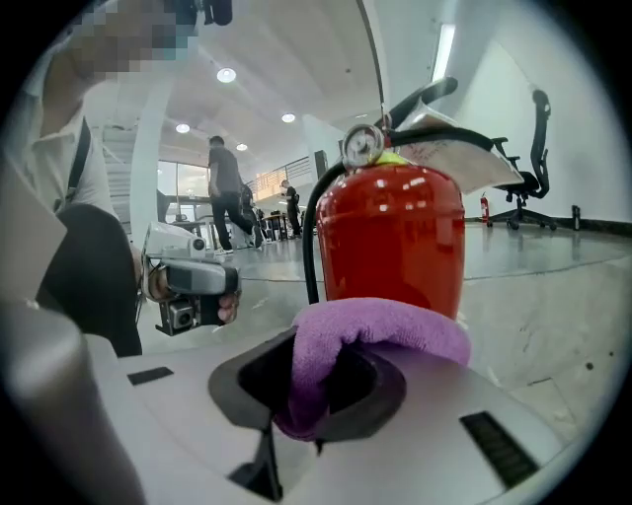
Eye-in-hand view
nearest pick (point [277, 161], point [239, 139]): Point [239, 139].
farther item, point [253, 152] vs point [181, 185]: Point [253, 152].
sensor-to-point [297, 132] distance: 18.5 ft.
